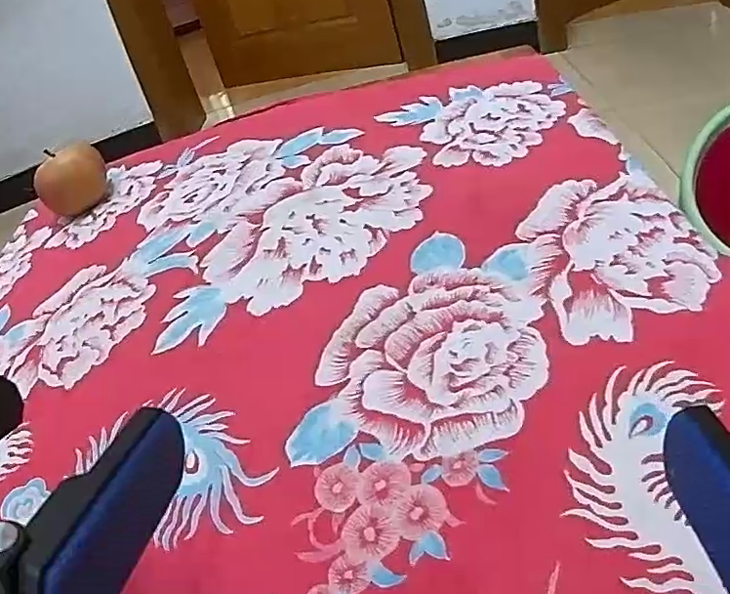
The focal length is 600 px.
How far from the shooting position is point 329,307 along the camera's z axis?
330 millimetres

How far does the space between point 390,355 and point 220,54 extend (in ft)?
7.426

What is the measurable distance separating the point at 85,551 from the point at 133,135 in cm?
212.9

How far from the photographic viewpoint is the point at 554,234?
0.324m

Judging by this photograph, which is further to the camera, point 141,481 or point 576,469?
point 576,469

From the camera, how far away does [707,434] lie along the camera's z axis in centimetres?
9.2

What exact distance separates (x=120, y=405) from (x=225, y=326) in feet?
0.253

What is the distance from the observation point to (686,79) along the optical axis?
4.909ft

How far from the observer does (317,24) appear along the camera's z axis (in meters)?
2.028

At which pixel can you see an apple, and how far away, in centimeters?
[70,177], 48.9 centimeters

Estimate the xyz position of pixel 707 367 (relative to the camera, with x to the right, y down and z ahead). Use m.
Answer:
(0.147, 0.034, 0.229)

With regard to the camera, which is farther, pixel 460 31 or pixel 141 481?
pixel 460 31

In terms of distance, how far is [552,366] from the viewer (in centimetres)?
25.8

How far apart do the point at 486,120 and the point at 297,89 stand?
1809 mm

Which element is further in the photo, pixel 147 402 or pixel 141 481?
pixel 147 402

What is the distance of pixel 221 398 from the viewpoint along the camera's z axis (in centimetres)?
29.9

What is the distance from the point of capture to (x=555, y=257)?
0.311 m

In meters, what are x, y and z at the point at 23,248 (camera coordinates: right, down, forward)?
(-0.330, -0.039, 0.511)

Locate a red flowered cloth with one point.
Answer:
(381, 268)
